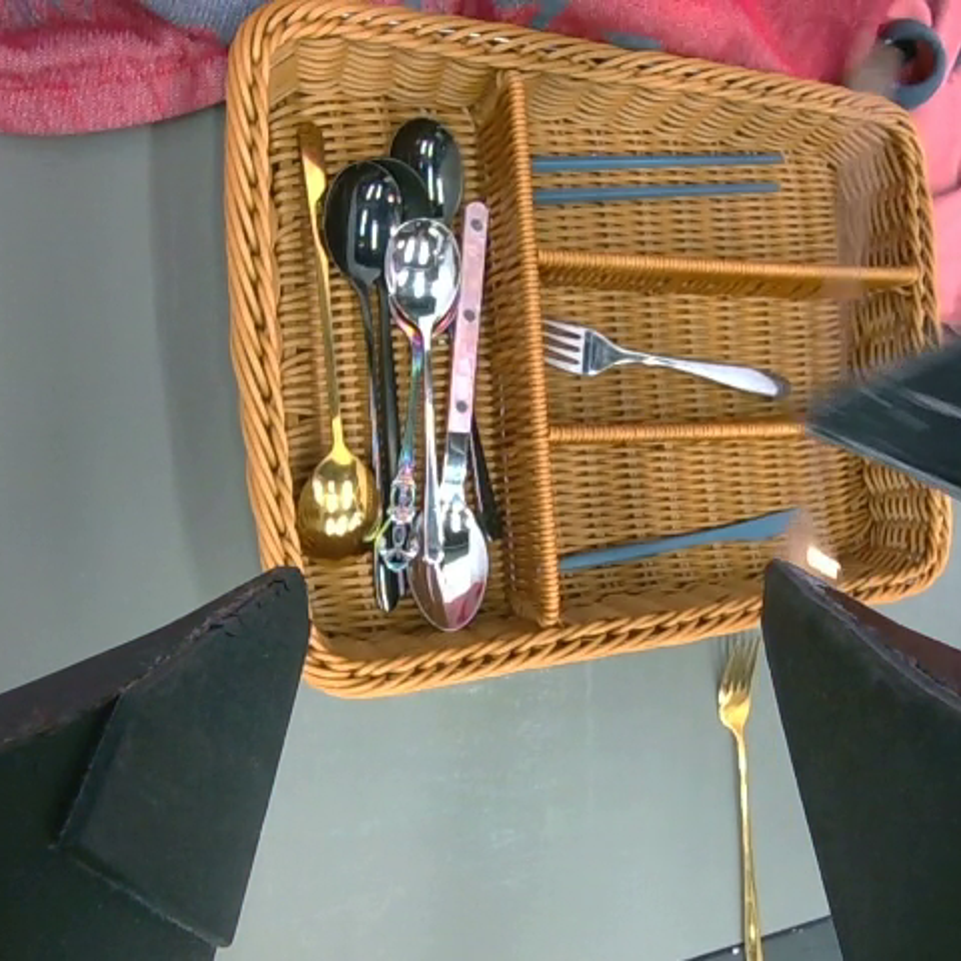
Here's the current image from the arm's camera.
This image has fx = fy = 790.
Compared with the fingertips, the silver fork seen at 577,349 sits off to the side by 1 in right.
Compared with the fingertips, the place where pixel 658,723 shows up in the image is lower.
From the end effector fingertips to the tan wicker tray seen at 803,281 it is 14 in.
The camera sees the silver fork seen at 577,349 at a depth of 17 in.
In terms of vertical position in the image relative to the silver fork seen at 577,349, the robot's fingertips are further down.
